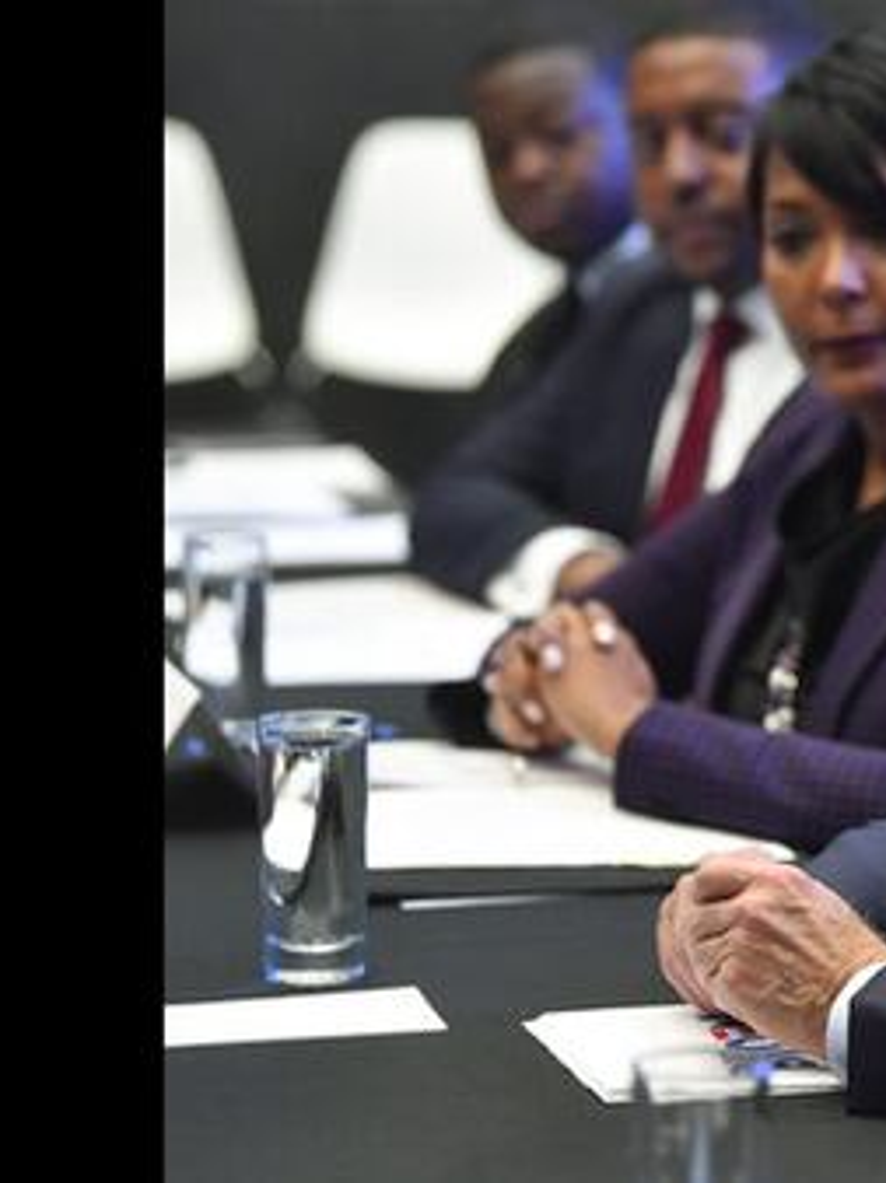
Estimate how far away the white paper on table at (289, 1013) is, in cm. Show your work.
Opposite edges: (164, 1026), (435, 1008)
Real span: about 19.3 cm
Span in pixels = sqrt((435 - 164)^2 + (1026 - 1008)^2) = 272 px
Focal length: about 6350 px
Depth = focal length * real span / span in pixels = 6350 * 19.3 / 272 = 450.6 cm
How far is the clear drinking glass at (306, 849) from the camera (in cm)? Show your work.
Opposite edges: (311, 710), (311, 988)
Real span: about 21.0 cm
Span in pixels = 988 - 710 = 278 px
Depth = focal length * real span / span in pixels = 6350 * 21.0 / 278 = 479.7 cm
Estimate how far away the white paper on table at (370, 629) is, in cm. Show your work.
Opposite edges: (265, 631), (507, 625)
Real span: about 29.6 cm
Span in pixels = sqrt((507 - 265)^2 + (631 - 625)^2) = 242 px
Depth = focal length * real span / span in pixels = 6350 * 29.6 / 242 = 776.7 cm
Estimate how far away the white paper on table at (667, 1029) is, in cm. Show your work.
Opposite edges: (523, 1023), (842, 1085)
Real span: about 22.3 cm
Span in pixels = sqrt((842 - 523)^2 + (1085 - 1023)^2) = 325 px
Depth = focal length * real span / span in pixels = 6350 * 22.3 / 325 = 435.7 cm
